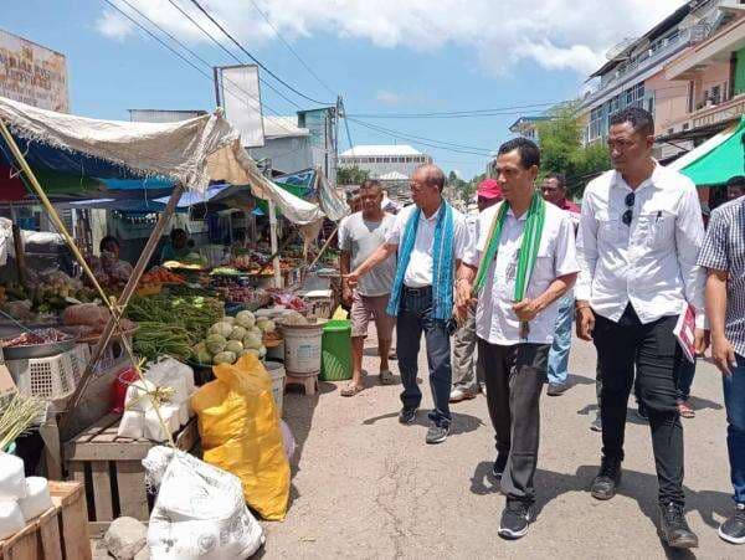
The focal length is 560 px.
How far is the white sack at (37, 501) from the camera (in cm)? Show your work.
Endpoints: (27, 477), (27, 522)
Physical size ≈ 18.9 cm
Size in the image = 522 − 477 = 45 px
Distance from the camera = focal length × physical size / size in the image = 560 × 18.9 / 45 = 235.2 cm
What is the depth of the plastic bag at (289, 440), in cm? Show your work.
Endpoints: (282, 420), (292, 458)
Physical size ≈ 28.1 cm
Size in the image = √((292 − 282)² + (458 − 420)²) = 39 px
Distance from the camera = focal length × physical size / size in the image = 560 × 28.1 / 39 = 403.5 cm
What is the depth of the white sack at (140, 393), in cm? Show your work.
Endpoints: (139, 380), (139, 410)
Physical size ≈ 18.2 cm
Size in the image = 410 − 380 = 30 px
Distance from the camera = focal length × physical size / size in the image = 560 × 18.2 / 30 = 339.7 cm
